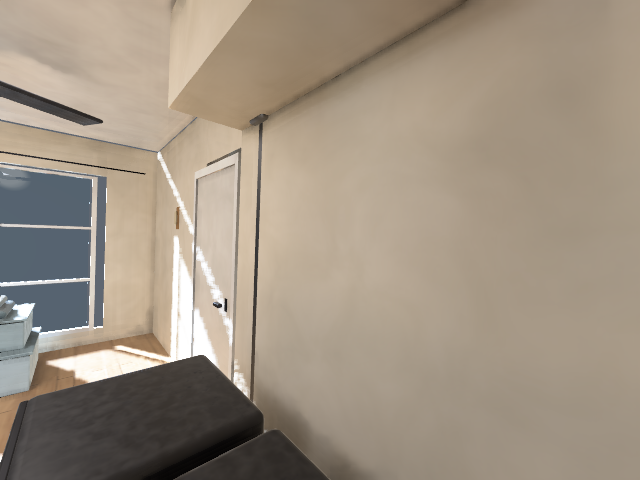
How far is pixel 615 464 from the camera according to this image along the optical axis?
20.48 inches

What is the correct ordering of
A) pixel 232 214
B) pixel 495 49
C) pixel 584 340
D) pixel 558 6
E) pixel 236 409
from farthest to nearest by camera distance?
1. pixel 232 214
2. pixel 236 409
3. pixel 495 49
4. pixel 558 6
5. pixel 584 340

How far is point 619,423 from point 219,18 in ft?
4.895

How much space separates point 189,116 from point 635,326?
129.92 inches

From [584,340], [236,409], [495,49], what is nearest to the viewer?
[584,340]

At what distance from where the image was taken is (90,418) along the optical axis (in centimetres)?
93.4

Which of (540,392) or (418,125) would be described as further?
(418,125)

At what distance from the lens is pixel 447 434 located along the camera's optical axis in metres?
0.753

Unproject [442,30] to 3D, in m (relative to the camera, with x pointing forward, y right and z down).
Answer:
(0.784, 0.351, -0.601)

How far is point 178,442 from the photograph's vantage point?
843mm

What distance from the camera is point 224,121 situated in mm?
1598

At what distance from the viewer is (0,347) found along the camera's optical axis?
2.494 meters

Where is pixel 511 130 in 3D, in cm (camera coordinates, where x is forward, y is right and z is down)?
(65.5, 45.9, -26.2)

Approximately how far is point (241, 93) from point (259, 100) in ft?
0.304

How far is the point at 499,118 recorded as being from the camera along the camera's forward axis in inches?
26.53

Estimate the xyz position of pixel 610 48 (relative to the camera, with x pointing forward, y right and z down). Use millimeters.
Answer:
(535, 568, -375)

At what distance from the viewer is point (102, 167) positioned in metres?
3.662

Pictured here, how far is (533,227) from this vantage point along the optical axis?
2.034ft

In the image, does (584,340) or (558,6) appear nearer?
(584,340)

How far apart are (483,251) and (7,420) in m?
3.531

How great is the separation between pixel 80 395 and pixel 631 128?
1.801 meters

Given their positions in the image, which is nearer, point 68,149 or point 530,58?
point 530,58

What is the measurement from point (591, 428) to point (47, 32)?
2.946 m
